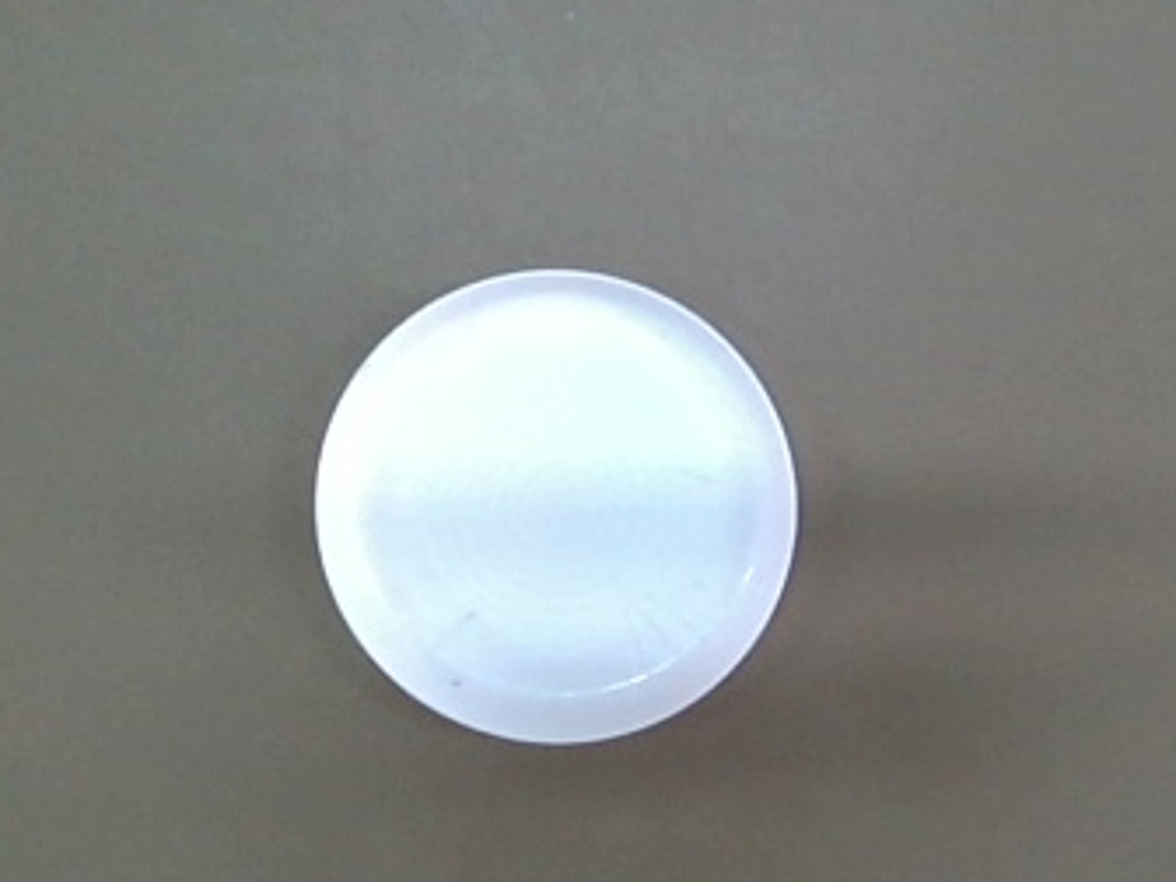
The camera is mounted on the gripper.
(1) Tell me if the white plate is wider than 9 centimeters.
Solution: Yep
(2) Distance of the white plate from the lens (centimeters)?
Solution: About 53.3 centimeters
